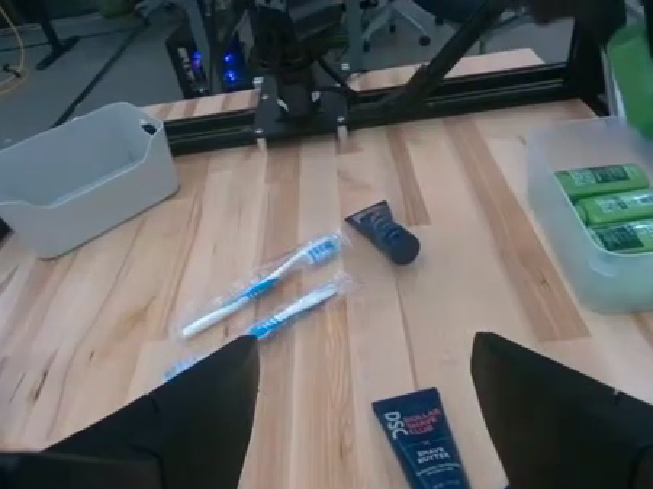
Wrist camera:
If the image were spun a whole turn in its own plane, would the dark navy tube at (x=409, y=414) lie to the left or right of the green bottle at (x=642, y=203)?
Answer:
left
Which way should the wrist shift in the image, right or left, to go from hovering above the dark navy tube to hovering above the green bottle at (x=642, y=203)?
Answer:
right
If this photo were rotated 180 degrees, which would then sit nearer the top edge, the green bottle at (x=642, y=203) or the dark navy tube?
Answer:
the dark navy tube
